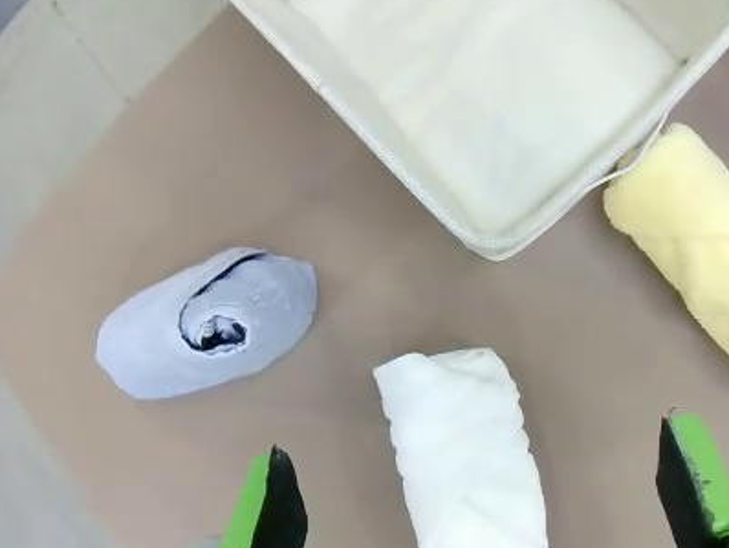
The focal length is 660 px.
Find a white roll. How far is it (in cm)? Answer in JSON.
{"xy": [467, 470], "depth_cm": 41.9}
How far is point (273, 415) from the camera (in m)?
0.506
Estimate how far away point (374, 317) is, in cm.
49.4
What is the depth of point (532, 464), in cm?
44.2
